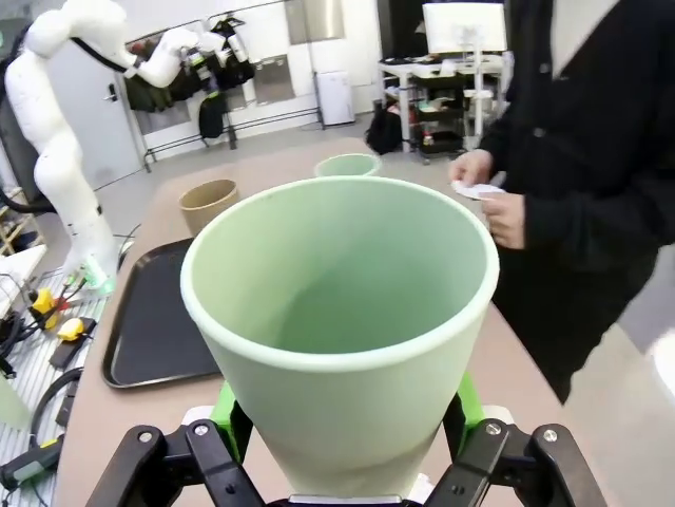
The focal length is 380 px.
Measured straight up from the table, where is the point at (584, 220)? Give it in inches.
3.4in

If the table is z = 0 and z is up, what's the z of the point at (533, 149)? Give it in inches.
5.4in

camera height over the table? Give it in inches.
14.1in

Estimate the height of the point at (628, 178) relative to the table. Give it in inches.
5.6in

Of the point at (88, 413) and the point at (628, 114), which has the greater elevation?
the point at (628, 114)

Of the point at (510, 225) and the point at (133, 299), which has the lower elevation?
the point at (133, 299)

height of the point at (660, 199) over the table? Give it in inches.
5.6in

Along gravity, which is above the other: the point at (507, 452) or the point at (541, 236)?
the point at (507, 452)

